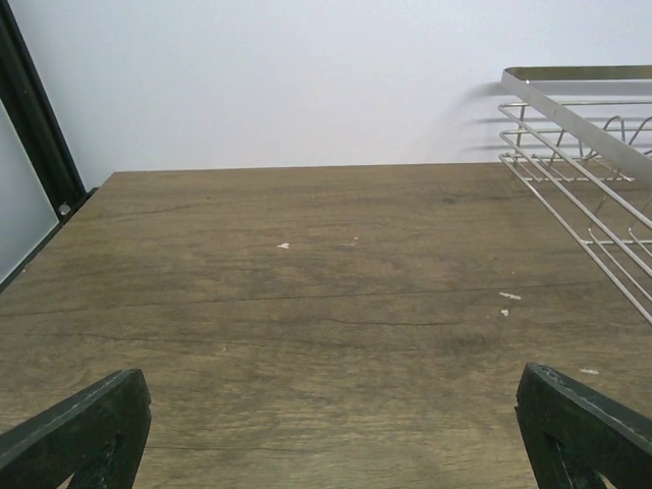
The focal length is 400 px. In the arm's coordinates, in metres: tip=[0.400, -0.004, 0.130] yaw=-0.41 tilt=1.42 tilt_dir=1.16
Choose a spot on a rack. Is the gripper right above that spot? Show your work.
Rack: at (581, 133)
Where the gripper would land: below the image
Offset right in the image: about 0.169 m
Offset up in the image: about 0.203 m
Image right, in the arm's axes = (cos(yaw), sin(yaw)) = (cos(-0.41), sin(-0.41)) = (0.917, -0.399)
Image up, in the arm's axes = (-sin(yaw), cos(yaw)) = (0.399, 0.917)
Move = offset right * image right + offset up * image up = 0.169 * (0.917, -0.399) + 0.203 * (0.399, 0.917) = (0.236, 0.119) m
Target = tip + move = (0.400, -0.004) + (0.236, 0.119) = (0.636, 0.115) m
Distance to move = sqrt(0.236^2 + 0.119^2) = 0.264 m
Lined up (within 0.02 m)? 0.264 >= 0.02, so no
